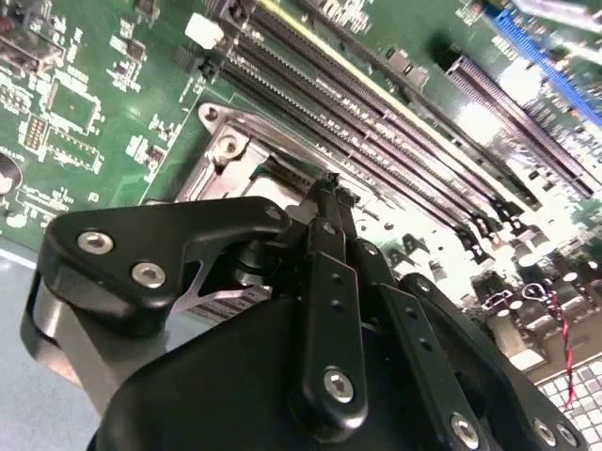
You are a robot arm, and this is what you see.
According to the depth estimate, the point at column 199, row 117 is 15 cm from the camera.
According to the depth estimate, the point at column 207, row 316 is 21 cm from the camera.
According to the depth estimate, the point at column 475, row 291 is 20 cm from the camera.
